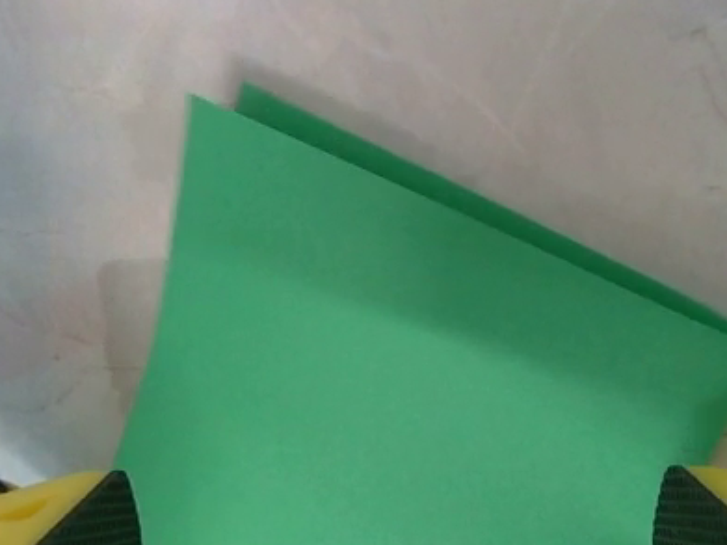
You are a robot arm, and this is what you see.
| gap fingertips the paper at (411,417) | 3 cm |
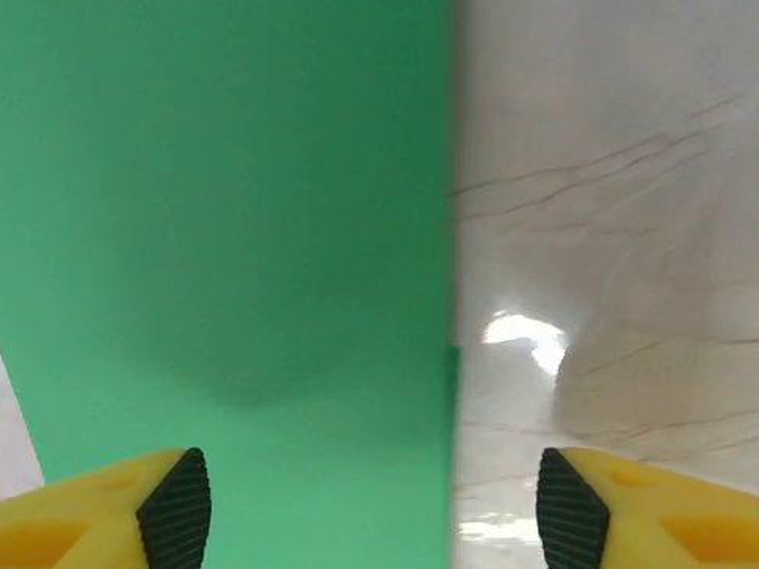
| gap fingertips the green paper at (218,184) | 5 cm |
